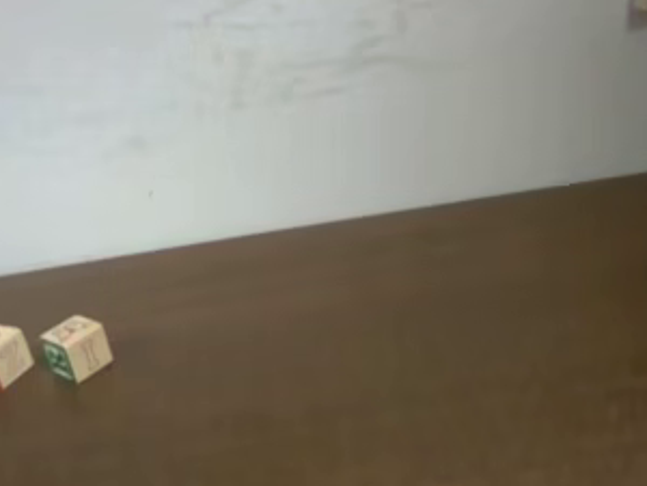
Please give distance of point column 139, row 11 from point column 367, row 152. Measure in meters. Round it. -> 0.22 metres or so.
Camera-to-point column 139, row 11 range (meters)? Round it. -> The depth is 0.55 metres.
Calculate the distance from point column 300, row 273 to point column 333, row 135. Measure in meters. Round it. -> My estimate is 0.13 metres.
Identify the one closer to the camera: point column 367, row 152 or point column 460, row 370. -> Pretty sure it's point column 460, row 370.
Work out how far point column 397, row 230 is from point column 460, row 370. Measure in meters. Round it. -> About 0.21 metres, straight-line.
